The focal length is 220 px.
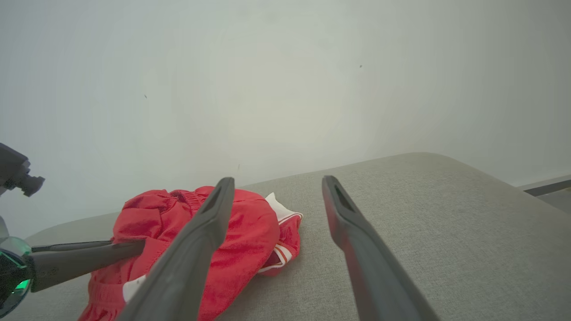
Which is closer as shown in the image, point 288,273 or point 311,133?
point 288,273

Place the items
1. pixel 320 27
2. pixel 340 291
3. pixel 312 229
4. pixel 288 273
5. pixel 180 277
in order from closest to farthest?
pixel 180 277
pixel 340 291
pixel 288 273
pixel 312 229
pixel 320 27

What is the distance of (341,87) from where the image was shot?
59.0cm

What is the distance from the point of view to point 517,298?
0.185 metres

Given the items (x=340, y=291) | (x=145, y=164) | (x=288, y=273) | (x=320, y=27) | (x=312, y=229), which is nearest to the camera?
(x=340, y=291)

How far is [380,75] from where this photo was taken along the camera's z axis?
57.8 cm

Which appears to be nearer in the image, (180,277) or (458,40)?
(180,277)

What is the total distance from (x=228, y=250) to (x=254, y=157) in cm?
47.3

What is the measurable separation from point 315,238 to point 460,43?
65.4 cm

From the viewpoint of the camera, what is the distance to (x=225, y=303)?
189 mm

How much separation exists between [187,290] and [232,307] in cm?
20.0

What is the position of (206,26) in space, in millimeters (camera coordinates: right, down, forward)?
(-198, -377, 530)

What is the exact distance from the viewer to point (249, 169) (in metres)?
0.677

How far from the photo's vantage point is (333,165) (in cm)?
67.6

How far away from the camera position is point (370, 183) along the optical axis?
1.305ft

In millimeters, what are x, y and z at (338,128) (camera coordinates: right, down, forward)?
(153, -143, 632)

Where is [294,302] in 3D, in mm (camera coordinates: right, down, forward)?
(8, 129, 224)

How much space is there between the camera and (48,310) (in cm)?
26.5

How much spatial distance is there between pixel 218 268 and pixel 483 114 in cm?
81.1

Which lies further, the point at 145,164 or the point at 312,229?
the point at 145,164

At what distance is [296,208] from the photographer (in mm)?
366

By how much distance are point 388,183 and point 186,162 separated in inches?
22.10

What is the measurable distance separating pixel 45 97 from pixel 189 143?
42.4 centimetres
